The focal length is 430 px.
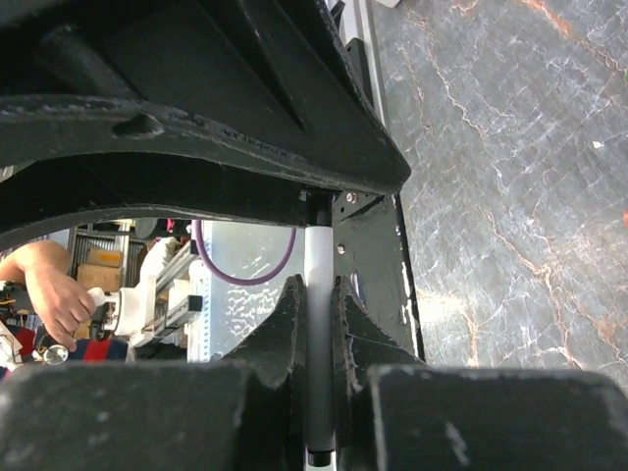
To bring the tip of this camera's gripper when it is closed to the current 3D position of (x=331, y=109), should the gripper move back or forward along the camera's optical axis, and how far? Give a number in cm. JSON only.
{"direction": "back", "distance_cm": 3.1}

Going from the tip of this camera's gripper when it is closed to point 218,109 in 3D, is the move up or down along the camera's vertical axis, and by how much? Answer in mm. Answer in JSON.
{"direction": "up", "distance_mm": 47}

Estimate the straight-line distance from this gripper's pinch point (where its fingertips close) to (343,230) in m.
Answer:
0.289

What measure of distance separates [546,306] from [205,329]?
599 millimetres

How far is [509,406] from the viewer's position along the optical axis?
0.104 ft

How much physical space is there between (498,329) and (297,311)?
0.219 m

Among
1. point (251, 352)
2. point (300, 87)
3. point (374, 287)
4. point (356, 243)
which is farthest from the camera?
point (356, 243)

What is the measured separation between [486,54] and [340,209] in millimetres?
194

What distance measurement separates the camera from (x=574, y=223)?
248 mm

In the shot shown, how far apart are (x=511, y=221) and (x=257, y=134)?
233 mm

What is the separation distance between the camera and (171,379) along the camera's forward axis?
0.034m

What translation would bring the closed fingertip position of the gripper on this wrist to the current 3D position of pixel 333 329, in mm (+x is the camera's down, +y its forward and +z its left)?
(4, -54, -1)

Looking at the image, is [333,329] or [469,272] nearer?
[333,329]

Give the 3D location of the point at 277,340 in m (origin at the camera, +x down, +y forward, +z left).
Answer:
(0.022, 0.088, 0.008)

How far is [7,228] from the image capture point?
0.391 ft

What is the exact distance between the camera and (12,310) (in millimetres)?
887

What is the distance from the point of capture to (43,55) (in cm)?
8.0

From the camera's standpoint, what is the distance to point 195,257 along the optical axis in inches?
32.11

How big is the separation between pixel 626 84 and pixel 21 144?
288mm

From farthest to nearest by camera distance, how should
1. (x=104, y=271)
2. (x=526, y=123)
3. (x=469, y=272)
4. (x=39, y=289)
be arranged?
(x=104, y=271) → (x=39, y=289) → (x=469, y=272) → (x=526, y=123)

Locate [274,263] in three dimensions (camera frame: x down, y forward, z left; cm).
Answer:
(3.7, 56.3, 5.2)

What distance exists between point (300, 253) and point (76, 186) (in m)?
0.384

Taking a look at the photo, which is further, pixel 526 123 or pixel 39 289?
pixel 39 289

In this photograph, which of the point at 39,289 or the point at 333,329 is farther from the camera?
the point at 39,289

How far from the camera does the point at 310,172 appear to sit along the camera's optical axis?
0.112m

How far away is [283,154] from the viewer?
0.107 m

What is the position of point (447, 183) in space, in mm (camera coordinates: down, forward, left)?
(-42, 335, -107)
